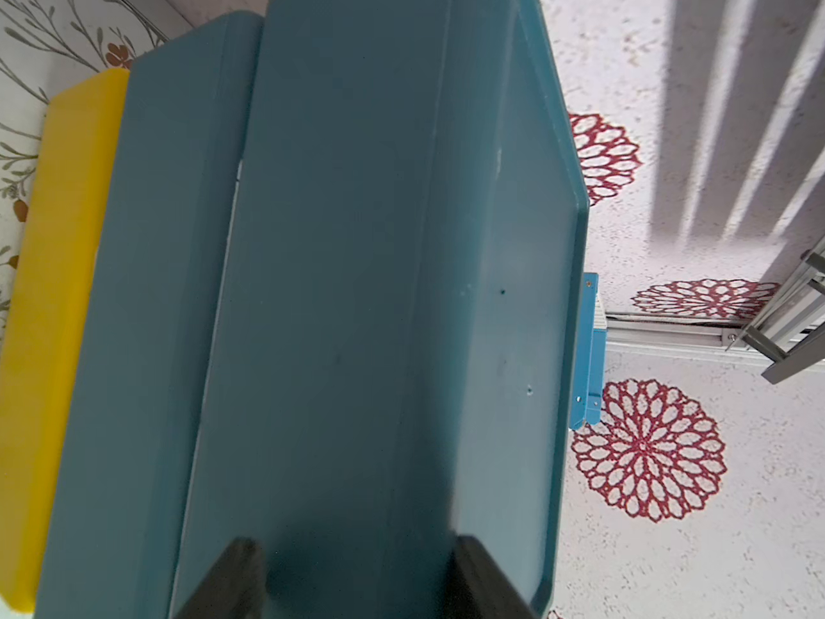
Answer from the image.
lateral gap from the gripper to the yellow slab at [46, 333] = 0.123m left
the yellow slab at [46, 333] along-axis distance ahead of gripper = 0.084m
